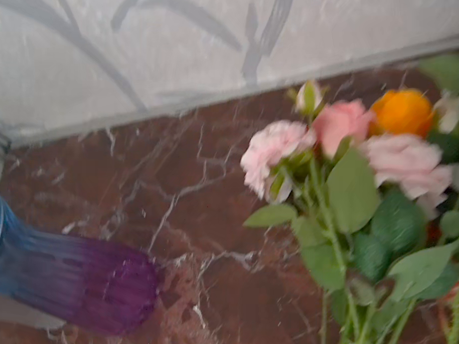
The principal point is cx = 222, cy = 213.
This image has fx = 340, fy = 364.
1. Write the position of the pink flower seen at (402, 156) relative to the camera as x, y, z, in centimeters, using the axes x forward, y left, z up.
[25.6, -14.3, 4.7]
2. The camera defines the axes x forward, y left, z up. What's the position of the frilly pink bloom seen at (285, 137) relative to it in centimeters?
[30.4, -6.3, 7.1]
